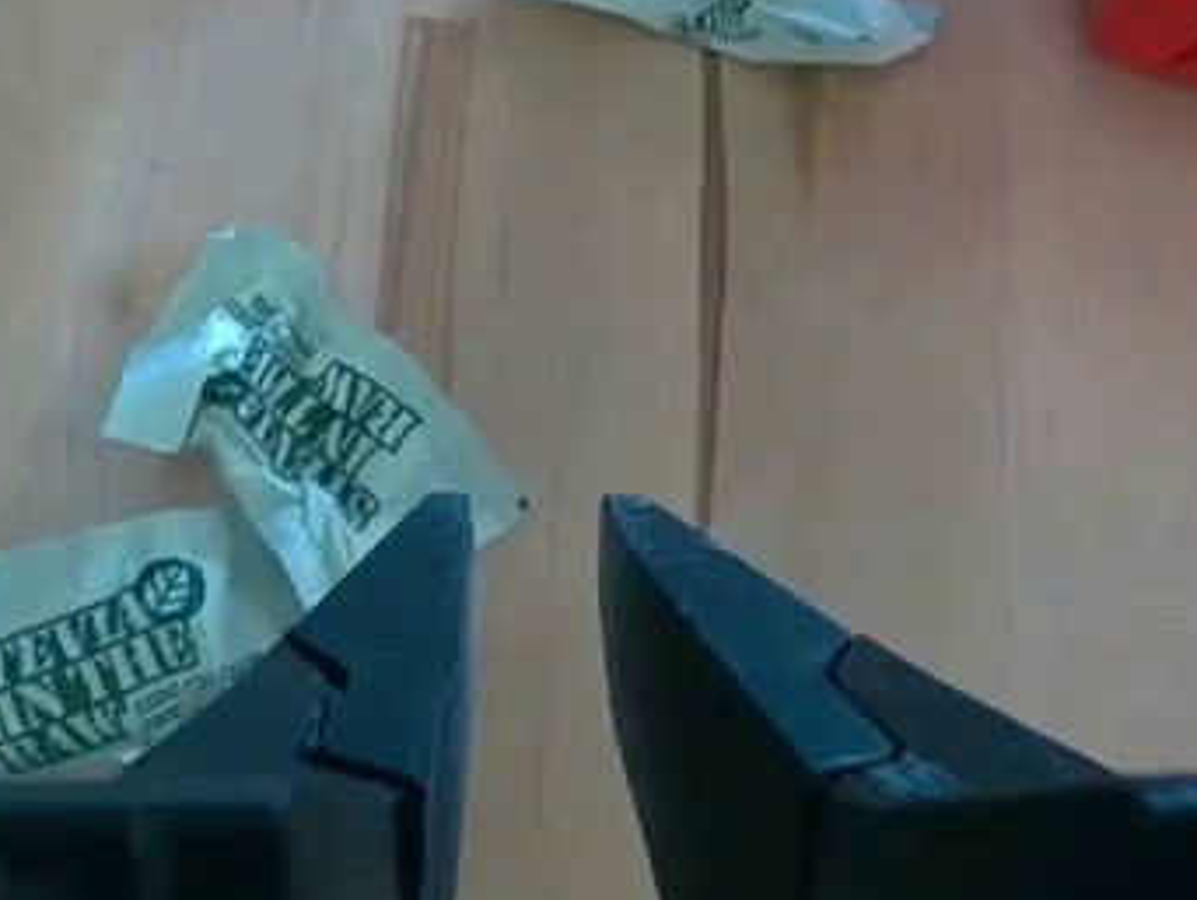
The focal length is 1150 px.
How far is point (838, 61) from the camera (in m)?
0.155
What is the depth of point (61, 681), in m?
0.135
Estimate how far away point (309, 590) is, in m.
0.138
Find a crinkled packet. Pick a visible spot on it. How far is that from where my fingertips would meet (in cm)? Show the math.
Where the fingertips would meet: pixel (562, 557), depth ≈ 10.9 cm
Crinkled packet: pixel (267, 383), depth ≈ 14.5 cm
Ahead = object depth - fingertip depth = 14.5 - 10.9 = 3.6 cm
Right of the fingertips ≈ -3.4 cm
Down from the fingertips ≈ -1.6 cm
Total distance = √(ahead² + right² + down²) = √(3.6² + (-3.4)² + (-1.6)²) = 5.2 cm
